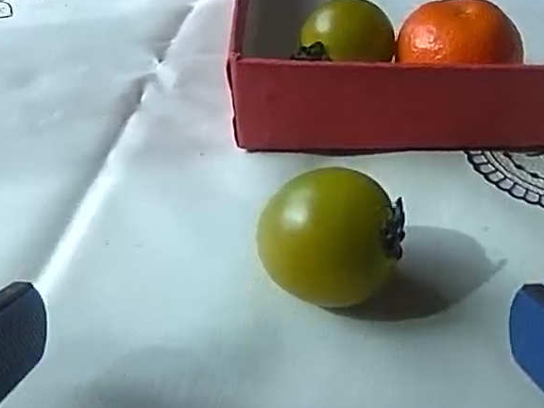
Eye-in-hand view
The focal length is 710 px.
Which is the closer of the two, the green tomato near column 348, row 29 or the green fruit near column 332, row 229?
The green fruit is the nearer one.
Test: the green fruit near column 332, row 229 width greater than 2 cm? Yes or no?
Yes
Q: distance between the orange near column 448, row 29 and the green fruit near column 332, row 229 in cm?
It comes to 9.5 cm.
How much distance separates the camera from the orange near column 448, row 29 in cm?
Maybe 22.3 cm.
